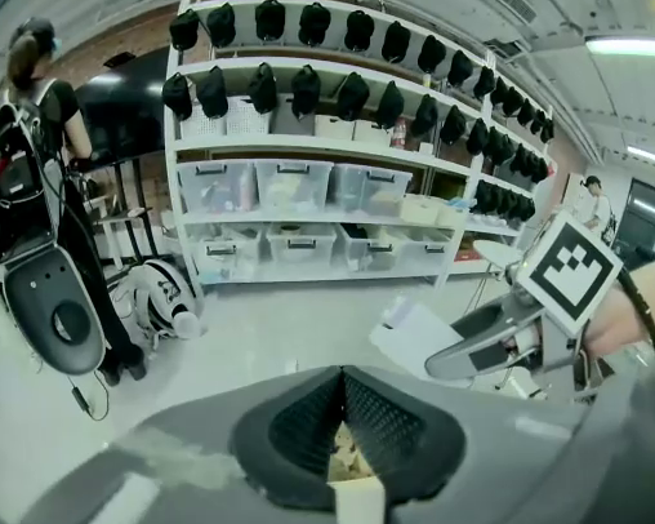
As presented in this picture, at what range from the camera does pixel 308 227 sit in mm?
1356

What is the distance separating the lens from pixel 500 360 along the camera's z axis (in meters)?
0.123

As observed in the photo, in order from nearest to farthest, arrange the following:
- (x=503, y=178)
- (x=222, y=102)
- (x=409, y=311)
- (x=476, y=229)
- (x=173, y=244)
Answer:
(x=409, y=311)
(x=222, y=102)
(x=173, y=244)
(x=476, y=229)
(x=503, y=178)

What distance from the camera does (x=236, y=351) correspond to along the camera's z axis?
35.67 inches

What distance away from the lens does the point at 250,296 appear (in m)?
1.302

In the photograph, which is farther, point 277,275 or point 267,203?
point 277,275

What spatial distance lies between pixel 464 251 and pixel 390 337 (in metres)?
1.934

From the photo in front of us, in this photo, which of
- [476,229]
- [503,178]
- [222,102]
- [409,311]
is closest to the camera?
[409,311]

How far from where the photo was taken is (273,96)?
0.776 m

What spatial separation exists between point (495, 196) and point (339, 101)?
1.320 m

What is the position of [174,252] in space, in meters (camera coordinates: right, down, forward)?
(-1.151, -0.080, 1.253)

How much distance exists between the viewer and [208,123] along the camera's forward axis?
79.7cm

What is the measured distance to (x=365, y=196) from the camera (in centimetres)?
109.8

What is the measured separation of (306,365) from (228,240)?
784 millimetres

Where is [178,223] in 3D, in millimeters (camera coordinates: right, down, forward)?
(-880, -230, 984)

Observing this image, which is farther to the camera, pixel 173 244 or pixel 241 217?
pixel 173 244

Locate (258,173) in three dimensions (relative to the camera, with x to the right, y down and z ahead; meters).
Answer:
(-0.361, -0.463, 0.940)

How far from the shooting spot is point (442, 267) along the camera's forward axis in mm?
1476

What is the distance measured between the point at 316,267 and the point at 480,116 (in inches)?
61.57

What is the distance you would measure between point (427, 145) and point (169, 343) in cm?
195.8

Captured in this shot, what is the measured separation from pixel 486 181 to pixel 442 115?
595mm

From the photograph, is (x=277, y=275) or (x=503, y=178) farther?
(x=503, y=178)

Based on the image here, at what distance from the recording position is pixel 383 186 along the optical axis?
1.065 m
